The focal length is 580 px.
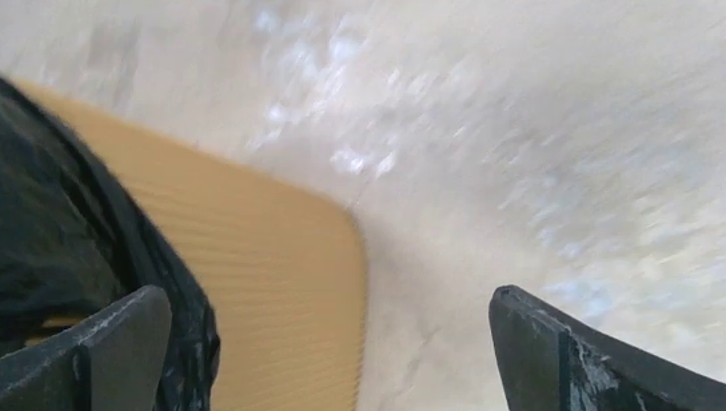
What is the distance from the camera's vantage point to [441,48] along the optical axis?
353mm

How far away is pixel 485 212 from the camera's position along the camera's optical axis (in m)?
0.326

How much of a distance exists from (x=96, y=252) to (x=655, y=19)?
0.916 feet

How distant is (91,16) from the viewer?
53.2cm

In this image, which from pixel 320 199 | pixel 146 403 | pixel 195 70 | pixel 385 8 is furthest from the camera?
pixel 195 70

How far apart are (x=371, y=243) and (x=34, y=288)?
0.768 ft

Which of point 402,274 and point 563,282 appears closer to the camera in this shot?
point 563,282

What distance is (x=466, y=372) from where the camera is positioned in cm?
31.9

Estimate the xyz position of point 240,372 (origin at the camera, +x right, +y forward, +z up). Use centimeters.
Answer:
(-5.2, 24.1, -7.1)

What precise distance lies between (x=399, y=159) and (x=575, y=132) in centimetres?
10.1

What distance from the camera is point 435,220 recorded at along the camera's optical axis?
0.340 metres

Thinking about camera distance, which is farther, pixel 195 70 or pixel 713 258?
pixel 195 70

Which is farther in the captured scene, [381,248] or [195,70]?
[195,70]

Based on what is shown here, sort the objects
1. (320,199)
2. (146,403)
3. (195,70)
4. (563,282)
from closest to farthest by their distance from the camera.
(146,403) → (563,282) → (320,199) → (195,70)

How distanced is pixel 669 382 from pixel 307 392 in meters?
0.233

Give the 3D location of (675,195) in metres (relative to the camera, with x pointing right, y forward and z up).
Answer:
(0.148, 0.282, 0.004)

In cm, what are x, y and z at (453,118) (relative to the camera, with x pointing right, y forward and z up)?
(5.2, 34.3, 5.0)

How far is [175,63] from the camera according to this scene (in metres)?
0.467

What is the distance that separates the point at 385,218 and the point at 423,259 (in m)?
0.036

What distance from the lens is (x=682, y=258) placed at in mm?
276

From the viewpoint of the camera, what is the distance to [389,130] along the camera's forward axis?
36.3cm

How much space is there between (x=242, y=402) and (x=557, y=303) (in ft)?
0.545

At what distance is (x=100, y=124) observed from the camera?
0.633ft
